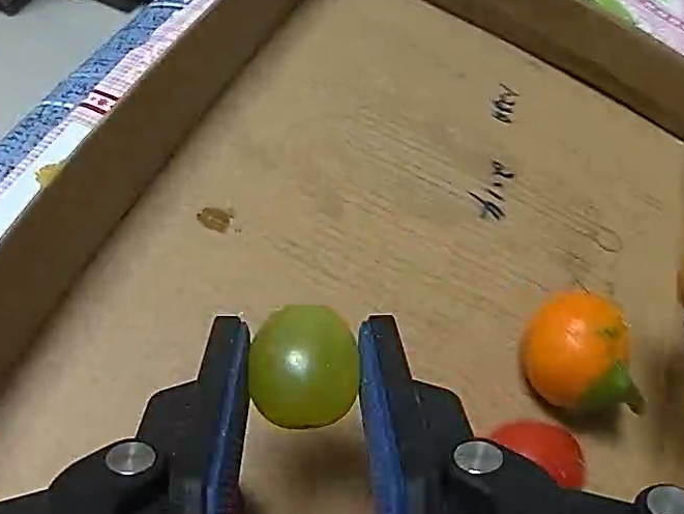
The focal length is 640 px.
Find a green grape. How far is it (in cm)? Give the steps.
Location: (301, 363)
Opposite edges: (302, 306), (302, 428)
Size in pixels = 428 - 306 = 122 px
Physical size ≈ 2.4 cm
Distance from the camera = focal length * physical size / size in pixels = 640 * 2.4 / 122 = 12.6 cm
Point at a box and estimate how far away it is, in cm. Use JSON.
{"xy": [398, 124], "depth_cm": 23.9}
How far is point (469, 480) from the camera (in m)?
0.072
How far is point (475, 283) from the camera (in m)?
0.202
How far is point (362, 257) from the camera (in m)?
0.201
